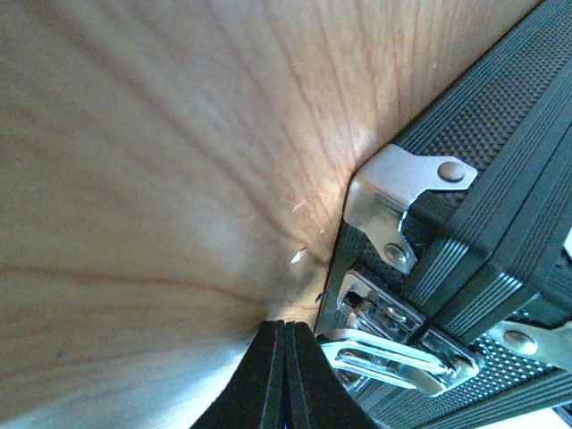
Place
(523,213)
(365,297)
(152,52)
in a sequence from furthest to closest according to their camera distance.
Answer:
(365,297), (523,213), (152,52)

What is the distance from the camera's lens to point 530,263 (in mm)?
67

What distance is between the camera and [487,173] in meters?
0.082

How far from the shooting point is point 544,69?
4.53 inches

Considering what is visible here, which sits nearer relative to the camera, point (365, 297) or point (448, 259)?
point (448, 259)

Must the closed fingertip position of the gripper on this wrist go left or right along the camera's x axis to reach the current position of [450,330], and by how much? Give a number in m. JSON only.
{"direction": "right", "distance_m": 0.041}

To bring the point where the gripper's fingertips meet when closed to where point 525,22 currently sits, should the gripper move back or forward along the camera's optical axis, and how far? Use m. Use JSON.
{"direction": "forward", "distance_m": 0.038}

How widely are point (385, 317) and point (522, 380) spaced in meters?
0.034

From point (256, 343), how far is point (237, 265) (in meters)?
0.025

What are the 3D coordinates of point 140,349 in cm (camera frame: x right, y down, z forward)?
(-2.1, 2.0, 5.2)

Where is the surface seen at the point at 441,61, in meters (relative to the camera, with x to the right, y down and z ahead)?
(0.040, -0.039, 0.088)

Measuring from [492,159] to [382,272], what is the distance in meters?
0.040

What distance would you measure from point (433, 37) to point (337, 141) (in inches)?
1.36

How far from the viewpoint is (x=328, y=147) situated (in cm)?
6.3

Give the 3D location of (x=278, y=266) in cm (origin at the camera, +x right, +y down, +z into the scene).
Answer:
(-0.1, 1.1, 7.8)

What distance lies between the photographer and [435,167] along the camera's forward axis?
0.084 meters

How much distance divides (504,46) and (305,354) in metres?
0.127

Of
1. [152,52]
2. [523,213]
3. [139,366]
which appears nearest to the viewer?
[152,52]

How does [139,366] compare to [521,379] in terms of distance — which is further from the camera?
[521,379]

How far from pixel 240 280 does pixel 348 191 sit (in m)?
0.037

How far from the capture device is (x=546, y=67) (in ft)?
0.381

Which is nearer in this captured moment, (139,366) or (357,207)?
(139,366)

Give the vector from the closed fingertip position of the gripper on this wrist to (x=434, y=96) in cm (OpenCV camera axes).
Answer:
(4.4, -6.9, 0.7)

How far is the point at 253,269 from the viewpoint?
68 millimetres

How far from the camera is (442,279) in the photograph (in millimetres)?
79

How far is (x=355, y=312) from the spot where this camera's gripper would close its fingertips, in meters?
0.024

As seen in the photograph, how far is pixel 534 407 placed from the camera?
0.086m
